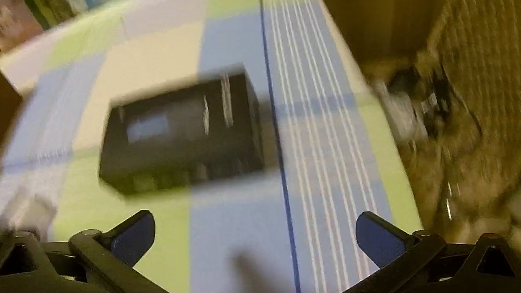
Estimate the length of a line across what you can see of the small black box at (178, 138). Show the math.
Physical span ~ 7.7 cm
Edges: (168, 91), (188, 184)
Apparent span = sqrt((188 - 168)**2 + (184 - 91)**2) = 95 px
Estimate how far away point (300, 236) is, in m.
0.209
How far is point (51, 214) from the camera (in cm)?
26.0
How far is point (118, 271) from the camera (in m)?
0.068
